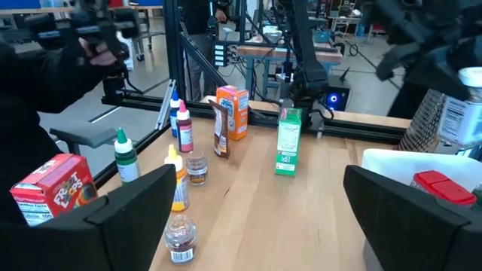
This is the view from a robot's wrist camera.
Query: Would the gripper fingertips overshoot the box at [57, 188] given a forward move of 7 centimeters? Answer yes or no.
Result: No
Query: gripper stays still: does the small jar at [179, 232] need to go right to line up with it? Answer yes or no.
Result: Yes
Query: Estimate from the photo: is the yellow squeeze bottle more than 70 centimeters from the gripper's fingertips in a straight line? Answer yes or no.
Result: No
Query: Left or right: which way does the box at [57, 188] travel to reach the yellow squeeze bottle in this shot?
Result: Right
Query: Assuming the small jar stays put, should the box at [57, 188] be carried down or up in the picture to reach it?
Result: Down
